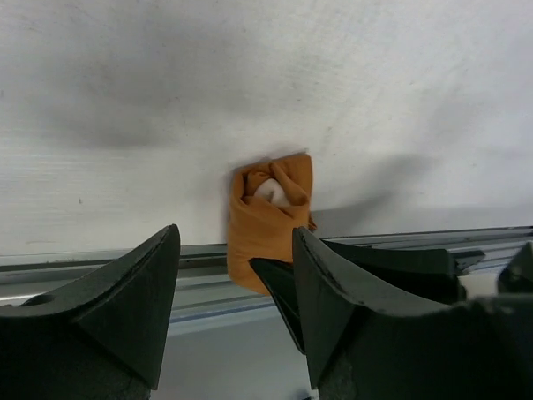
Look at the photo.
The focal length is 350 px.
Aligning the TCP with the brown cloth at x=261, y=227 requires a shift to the right.
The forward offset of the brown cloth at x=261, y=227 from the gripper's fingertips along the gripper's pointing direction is 3.9 cm.
